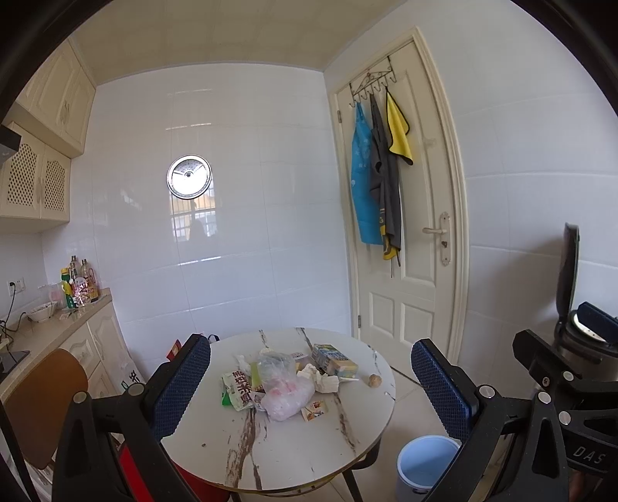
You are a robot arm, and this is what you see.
Looking through the camera, the round marble table at <294, 456> is about 26.5 cm away.
The distance from the camera to the drink carton at <334, 359> is 44.4 cm.
The image puts the small wrapper at <314, 410> at a depth of 36.5 cm.
In this photo, of the point at <273, 222> and the green snack wrapper at <238, 390>, the more distant one is the point at <273, 222>.
The distance between the lens and the point at <364, 448> is 26.1 cm.
From the viewpoint of this photo, the brown nut at <375, 380> is 40.9 cm away.
